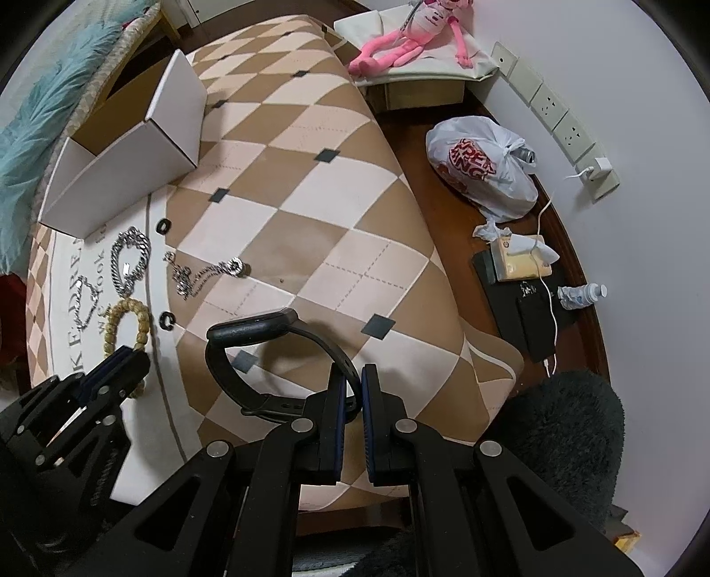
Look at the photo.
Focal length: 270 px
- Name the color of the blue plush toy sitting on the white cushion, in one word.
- Pink
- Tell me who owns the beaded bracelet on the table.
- Can't tell from the photo.
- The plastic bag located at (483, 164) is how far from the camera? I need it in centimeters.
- 44.0 centimeters
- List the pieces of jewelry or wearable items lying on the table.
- Beaded bracelet, silver-colored chains, small dark rings, black wristband
